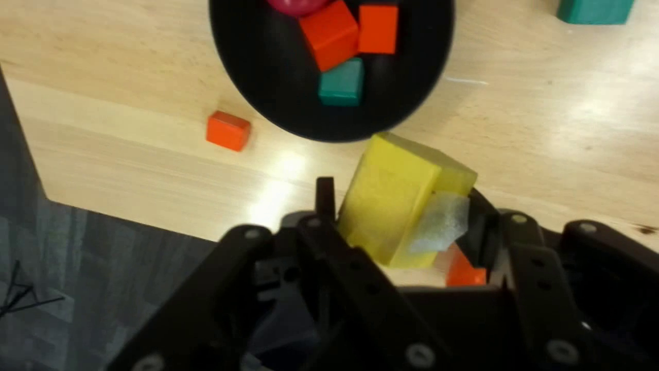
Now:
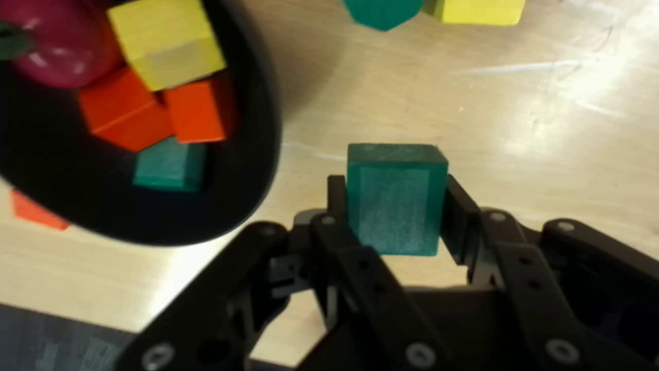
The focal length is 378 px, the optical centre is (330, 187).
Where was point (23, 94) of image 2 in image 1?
[250, 30]
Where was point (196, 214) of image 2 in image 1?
[365, 117]
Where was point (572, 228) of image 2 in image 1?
on the gripper
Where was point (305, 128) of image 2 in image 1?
hidden
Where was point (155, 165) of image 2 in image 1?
[335, 82]
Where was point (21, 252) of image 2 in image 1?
[193, 177]
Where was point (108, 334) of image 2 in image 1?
hidden
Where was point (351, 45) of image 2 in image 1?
out of view
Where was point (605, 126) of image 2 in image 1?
out of view
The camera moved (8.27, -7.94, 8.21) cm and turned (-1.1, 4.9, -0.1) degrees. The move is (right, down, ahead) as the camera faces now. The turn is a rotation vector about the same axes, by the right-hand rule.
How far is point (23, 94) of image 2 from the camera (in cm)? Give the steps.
Same point in image 1: (250, 30)
Lens distortion: small
Corrected for the turn = (250, 30) rotated by (1.1, -4.9, 0.1) degrees = (215, 18)
Parallax in x = 215 - 23 = 192 px
Pixels from centre = 215 - 330 = -115 px
Depth = (focal length * move right - pixels from centre * move ahead) / parallax = (378 * 8.27 - (-115) * 8.21) / 192 = (3126.06 - (-944.15)) / 192 = 4070.21 / 192 = 21.2 cm
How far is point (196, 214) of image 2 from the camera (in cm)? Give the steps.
Same point in image 1: (365, 117)
Lens distortion: small
Corrected for the turn = (365, 117) rotated by (1.1, -4.9, 0.1) degrees = (333, 110)
Parallax in x = 333 - 196 = 137 px
Pixels from centre = 333 - 330 = 3 px
Depth = (focal length * move right - pixels from centre * move ahead) / parallax = (378 * 8.27 - 3 * 8.21) / 137 = (3126.06 - 24.63) / 137 = 3101.43 / 137 = 22.6 cm
